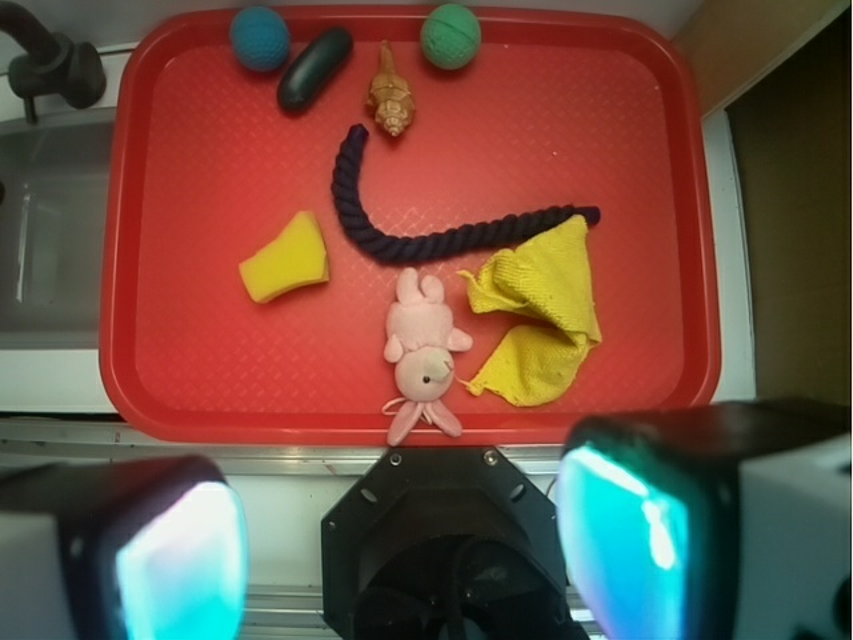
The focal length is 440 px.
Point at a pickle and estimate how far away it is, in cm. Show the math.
Position in the image: (316, 70)
Opposite edges: (282, 109), (345, 29)
Size in pixels = sqrt((345 - 282)^2 + (109 - 29)^2) = 102 px
Actual size ≈ 7.0 cm
Distance = focal length * actual size / size in pixels = 440 * 7.0 / 102 = 30.2 cm
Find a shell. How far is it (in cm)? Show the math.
Position in the image: (389, 98)
Opposite edges: (367, 100), (406, 81)
Size in pixels = sqrt((406 - 367)^2 + (100 - 81)^2) = 43 px
Actual size ≈ 2.8 cm
Distance = focal length * actual size / size in pixels = 440 * 2.8 / 43 = 28.7 cm
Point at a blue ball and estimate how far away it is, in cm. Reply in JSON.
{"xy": [260, 38], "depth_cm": 27.3}
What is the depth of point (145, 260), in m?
0.292
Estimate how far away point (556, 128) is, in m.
0.305
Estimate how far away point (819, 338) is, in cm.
25.6
